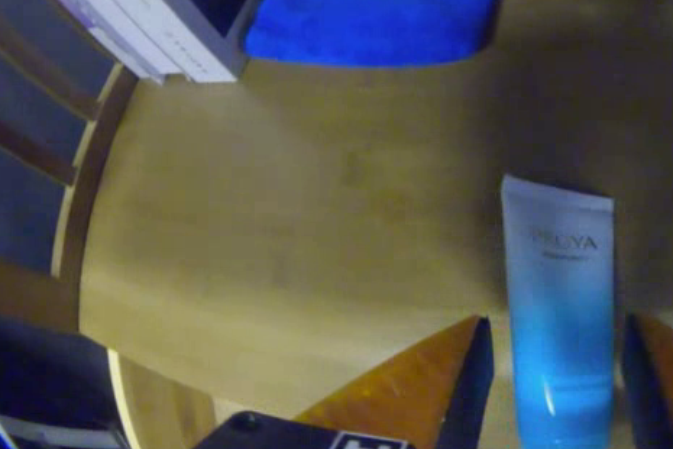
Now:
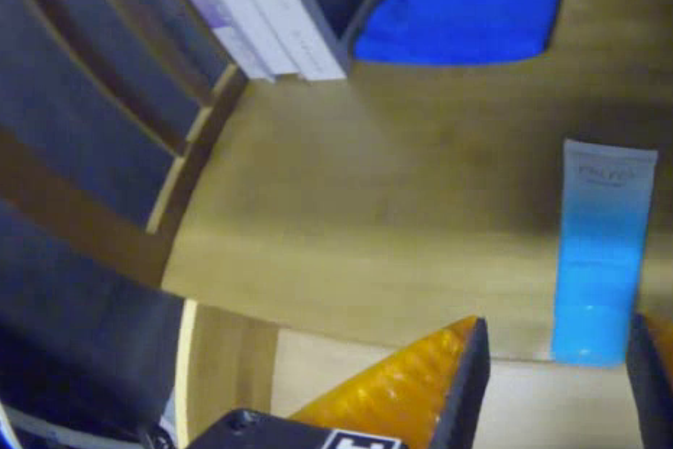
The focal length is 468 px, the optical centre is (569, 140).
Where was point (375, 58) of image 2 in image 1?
[269, 55]
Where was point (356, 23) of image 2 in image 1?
[248, 10]
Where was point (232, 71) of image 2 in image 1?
[117, 73]
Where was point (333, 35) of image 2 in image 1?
[213, 30]
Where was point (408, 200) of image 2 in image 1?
[308, 256]
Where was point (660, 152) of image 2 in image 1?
[618, 196]
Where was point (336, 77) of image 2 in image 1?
[225, 80]
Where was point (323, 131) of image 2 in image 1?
[213, 153]
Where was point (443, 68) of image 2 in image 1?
[350, 68]
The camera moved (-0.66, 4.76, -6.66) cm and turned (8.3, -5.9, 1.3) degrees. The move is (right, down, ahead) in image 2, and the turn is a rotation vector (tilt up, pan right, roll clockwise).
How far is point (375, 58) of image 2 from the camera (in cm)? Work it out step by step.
Same point in image 1: (269, 55)
Lens distortion: too large to triangulate
Depth by eye ≈ 30.4 cm
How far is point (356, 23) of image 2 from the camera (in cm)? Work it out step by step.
Same point in image 1: (248, 10)
Lens distortion: too large to triangulate
Depth by eye ≈ 30.7 cm
